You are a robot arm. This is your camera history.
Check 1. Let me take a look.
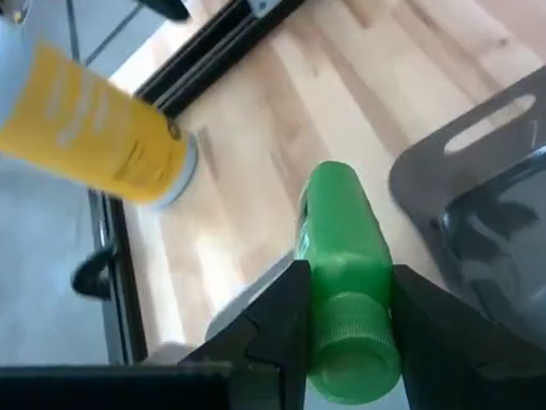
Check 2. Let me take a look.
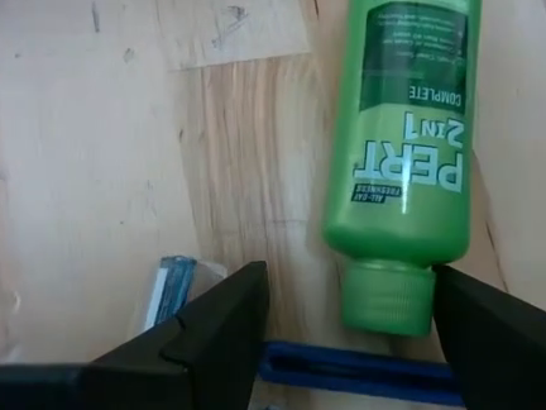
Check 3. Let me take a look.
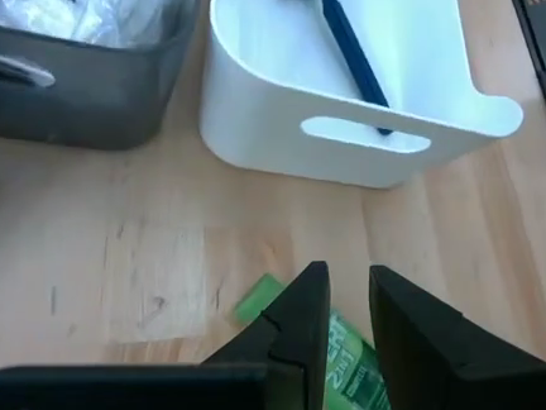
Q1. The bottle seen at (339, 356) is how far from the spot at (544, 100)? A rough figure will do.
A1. ~287 mm

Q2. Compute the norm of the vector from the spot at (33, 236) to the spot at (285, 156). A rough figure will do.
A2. ~112 mm

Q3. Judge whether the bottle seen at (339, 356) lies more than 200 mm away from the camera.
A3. no

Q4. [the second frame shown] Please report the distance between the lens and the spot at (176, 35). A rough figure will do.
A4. ~123 mm

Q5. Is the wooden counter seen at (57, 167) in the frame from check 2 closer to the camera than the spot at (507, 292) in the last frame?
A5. yes

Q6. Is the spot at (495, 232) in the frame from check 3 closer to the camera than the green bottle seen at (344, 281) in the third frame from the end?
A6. no

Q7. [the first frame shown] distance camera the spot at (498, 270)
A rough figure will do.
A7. ~284 mm

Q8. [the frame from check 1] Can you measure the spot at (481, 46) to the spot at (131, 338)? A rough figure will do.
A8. ~438 mm

